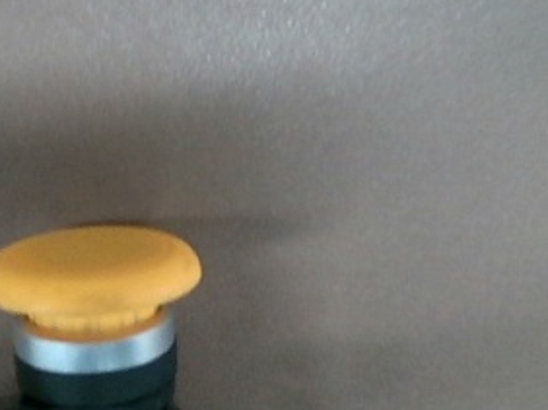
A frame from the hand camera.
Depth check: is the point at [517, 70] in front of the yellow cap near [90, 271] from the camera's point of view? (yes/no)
No

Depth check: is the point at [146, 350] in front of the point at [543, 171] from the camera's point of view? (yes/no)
Yes

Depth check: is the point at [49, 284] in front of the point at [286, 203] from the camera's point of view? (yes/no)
Yes

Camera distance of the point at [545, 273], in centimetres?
16.7

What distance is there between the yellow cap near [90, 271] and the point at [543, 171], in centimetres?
9.5

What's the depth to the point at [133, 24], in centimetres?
14.6

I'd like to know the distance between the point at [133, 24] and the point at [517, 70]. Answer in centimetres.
7.8

